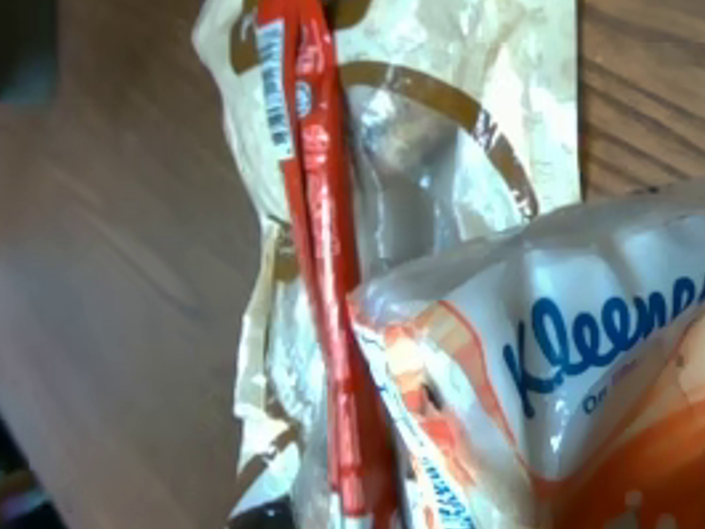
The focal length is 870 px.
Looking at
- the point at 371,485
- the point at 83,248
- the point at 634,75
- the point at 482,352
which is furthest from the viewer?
the point at 83,248

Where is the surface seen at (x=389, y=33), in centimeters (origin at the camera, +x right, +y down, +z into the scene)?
(0.8, -4.8, 18.3)

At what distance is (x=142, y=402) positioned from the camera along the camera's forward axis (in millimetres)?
443

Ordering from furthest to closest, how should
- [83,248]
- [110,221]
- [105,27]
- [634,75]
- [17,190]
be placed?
[17,190]
[83,248]
[110,221]
[105,27]
[634,75]

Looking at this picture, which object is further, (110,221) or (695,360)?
(110,221)

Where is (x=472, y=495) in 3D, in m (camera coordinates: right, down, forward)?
(0.012, 0.022, 0.082)

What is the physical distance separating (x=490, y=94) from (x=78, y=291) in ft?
1.175

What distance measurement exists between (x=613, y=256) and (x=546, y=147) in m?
0.100

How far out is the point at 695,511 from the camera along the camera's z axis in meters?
0.089

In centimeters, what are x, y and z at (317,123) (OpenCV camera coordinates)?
(-0.7, -3.1, 19.7)

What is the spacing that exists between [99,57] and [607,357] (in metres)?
0.360

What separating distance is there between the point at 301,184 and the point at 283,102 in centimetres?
2.0

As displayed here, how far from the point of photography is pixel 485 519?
0.267ft

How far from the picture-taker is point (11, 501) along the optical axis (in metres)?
2.178

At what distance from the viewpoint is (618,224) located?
8.7 centimetres

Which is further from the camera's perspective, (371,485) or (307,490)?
(307,490)

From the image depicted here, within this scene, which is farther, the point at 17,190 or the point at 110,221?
the point at 17,190

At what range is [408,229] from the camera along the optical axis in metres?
0.196

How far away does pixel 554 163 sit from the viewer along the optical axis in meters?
0.180

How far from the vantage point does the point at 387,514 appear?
0.205 metres

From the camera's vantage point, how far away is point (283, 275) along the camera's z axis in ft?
0.891

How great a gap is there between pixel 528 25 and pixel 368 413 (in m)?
0.095
